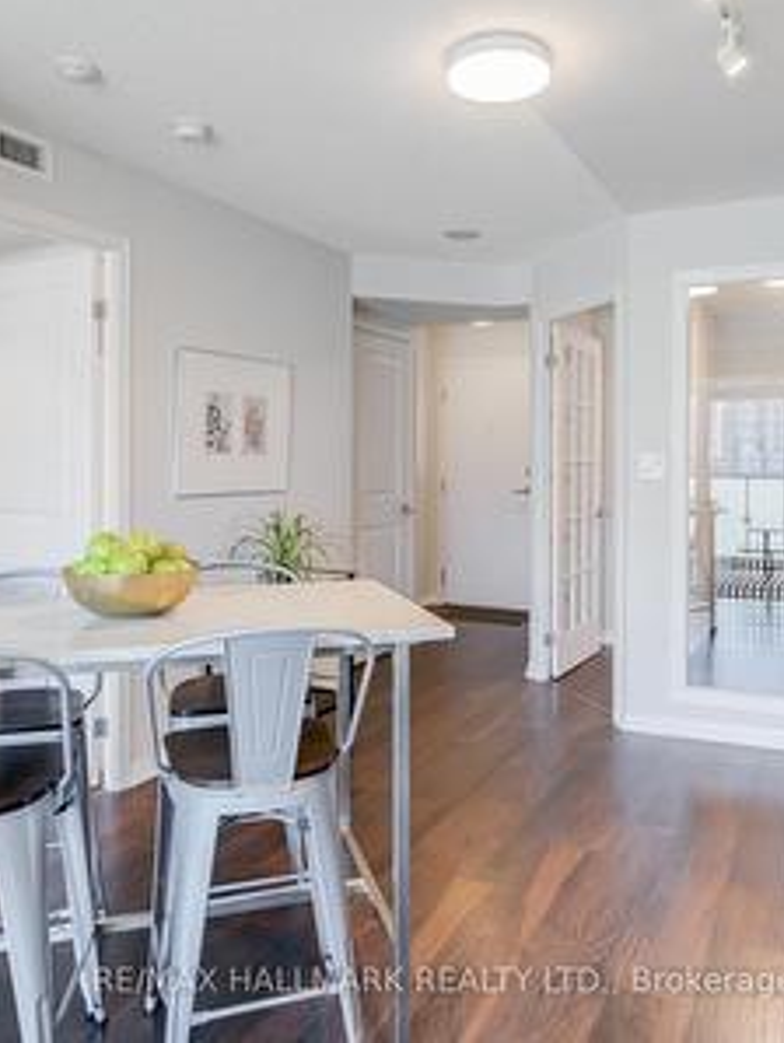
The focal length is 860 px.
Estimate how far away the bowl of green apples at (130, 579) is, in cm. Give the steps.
Endpoints: (62, 571), (198, 575)
Actual span ~ 30.7 cm
Span in pixels = sqrt((198 - 62)**2 + (575 - 571)**2) = 136 px
Distance from the camera = focal length * actual span / span in pixels = 860 * 30.7 / 136 = 194.1 cm
